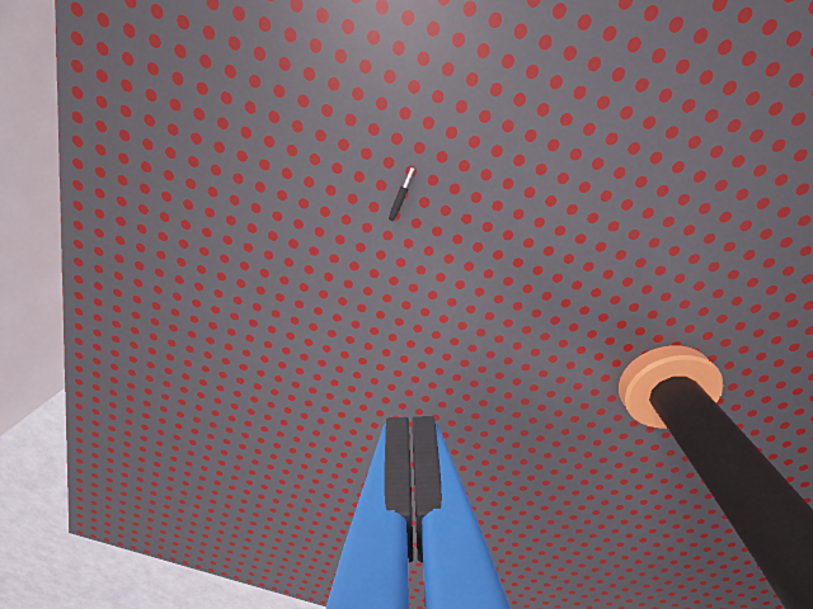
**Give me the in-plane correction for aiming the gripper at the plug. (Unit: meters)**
0.002 to the left / 0.005 up

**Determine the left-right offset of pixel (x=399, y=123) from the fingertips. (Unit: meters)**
0.002 to the left

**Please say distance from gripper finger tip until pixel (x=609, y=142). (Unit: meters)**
0.312

